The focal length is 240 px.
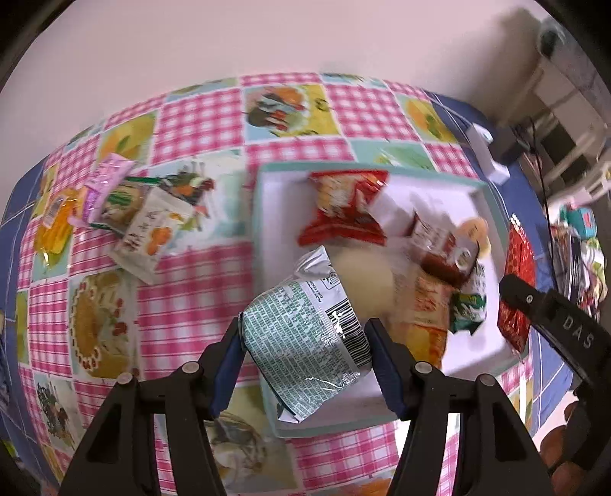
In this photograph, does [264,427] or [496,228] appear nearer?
[264,427]

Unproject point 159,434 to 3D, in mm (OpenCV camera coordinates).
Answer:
(-131, 156, 137)

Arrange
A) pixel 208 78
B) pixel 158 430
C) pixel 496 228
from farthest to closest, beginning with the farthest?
pixel 208 78 > pixel 496 228 > pixel 158 430

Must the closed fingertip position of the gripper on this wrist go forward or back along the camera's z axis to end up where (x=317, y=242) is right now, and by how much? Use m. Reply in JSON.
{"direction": "forward", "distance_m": 0.051}

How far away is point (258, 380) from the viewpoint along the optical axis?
0.550ft

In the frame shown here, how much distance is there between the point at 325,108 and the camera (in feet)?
0.87

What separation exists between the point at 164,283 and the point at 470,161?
1.439 ft

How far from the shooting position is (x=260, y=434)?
0.15m

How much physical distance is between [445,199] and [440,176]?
0.03 m

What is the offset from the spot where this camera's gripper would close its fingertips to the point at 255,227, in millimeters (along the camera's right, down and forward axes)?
(-38, -61, 46)

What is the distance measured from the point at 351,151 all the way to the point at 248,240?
6.23 inches

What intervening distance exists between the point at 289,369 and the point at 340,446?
13.3cm

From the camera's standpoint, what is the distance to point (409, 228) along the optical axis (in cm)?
19.9

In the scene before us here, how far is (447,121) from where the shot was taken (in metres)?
0.31

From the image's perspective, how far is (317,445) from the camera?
0.15m

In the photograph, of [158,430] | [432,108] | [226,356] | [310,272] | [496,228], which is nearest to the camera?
[226,356]

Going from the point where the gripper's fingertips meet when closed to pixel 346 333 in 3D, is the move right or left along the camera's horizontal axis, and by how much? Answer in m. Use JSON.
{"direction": "right", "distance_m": 0.018}

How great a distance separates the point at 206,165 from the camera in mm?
225

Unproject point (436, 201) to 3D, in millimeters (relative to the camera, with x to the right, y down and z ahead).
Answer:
(153, -71, 236)

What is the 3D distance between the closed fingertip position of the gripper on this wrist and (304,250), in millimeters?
85

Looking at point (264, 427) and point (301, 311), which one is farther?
point (264, 427)

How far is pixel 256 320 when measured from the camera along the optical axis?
0.311 feet

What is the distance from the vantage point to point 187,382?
6.4 cm

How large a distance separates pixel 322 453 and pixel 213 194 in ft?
0.85

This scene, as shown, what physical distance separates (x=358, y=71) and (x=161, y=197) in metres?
0.37

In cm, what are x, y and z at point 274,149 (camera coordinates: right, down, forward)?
(-3.4, -12.5, 23.9)

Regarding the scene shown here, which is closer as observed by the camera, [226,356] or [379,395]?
[226,356]
